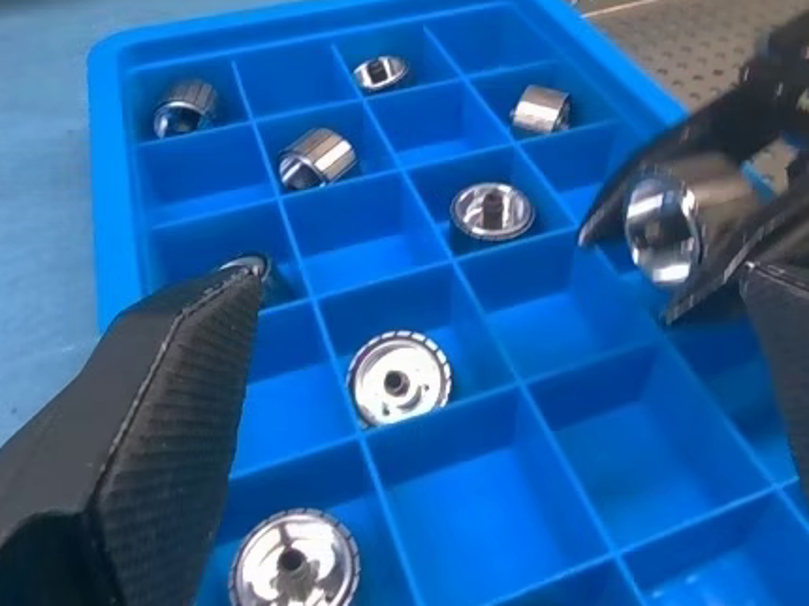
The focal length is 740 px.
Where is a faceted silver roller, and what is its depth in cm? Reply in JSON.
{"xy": [296, 569], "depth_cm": 19.3}
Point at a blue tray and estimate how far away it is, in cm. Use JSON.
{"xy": [571, 492], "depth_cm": 21.4}
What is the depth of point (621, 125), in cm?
33.4
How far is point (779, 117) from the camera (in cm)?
20.1
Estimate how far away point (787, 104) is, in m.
0.198
